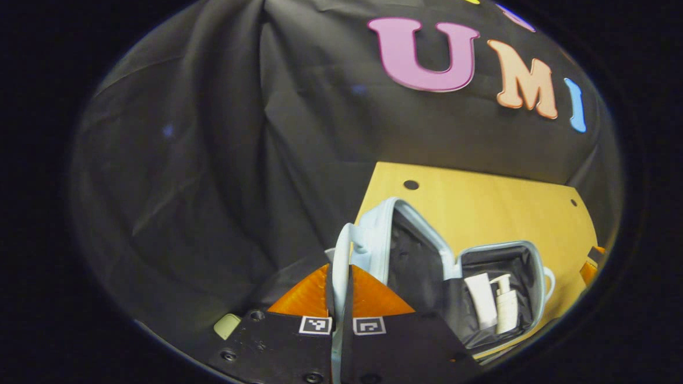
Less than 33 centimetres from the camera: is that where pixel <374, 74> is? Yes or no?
No
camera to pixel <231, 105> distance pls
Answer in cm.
It's roughly 45.1 centimetres from the lens.
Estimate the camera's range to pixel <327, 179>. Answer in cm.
Around 80.0 centimetres.
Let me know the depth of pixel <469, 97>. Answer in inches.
Estimated at 16.4 inches.
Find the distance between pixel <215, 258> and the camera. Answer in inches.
Its depth is about 19.7 inches.
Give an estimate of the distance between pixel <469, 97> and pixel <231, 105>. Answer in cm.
My estimate is 75.8 centimetres.
